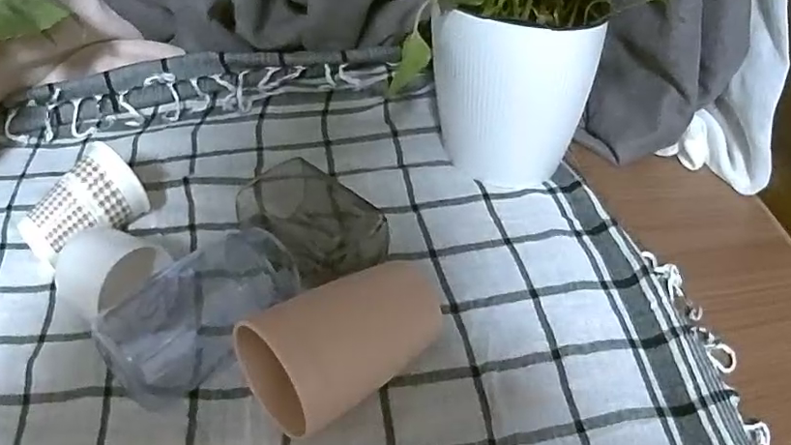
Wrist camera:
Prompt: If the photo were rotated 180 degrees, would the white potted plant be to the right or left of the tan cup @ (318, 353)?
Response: Left

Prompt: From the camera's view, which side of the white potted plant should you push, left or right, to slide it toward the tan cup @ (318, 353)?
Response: Right

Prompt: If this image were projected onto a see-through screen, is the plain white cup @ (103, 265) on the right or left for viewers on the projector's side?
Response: Left

